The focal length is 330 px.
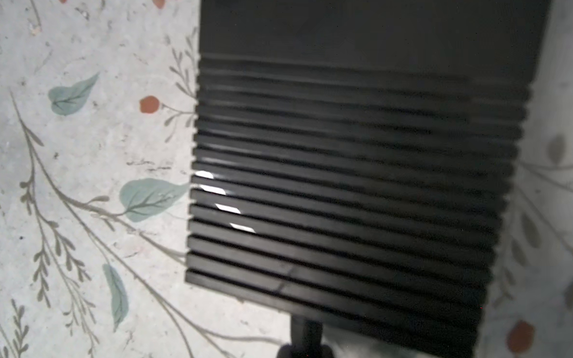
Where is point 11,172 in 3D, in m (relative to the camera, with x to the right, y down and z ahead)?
(-0.113, -0.002, 0.143)

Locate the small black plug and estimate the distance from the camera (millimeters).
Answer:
(306,334), 86 millimeters

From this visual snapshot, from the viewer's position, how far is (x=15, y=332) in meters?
0.161

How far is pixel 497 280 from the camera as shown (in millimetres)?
83

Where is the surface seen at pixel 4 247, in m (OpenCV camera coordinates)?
(-0.124, 0.029, 0.153)

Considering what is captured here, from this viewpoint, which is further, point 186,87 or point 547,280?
point 186,87

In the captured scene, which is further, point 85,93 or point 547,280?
point 85,93

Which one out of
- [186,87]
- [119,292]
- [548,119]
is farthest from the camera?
[119,292]

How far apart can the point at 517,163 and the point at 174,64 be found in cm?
10.2

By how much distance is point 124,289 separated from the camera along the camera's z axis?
13.2 centimetres

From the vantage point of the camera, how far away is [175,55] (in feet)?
0.348

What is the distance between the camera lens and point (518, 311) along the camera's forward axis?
0.083 m

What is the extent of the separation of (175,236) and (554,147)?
0.378ft

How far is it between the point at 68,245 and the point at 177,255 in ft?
0.174

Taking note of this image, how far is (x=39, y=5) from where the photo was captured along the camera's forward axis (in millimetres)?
122

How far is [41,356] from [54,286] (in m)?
0.038

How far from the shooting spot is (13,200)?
5.72 inches

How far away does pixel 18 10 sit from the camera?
0.126 metres
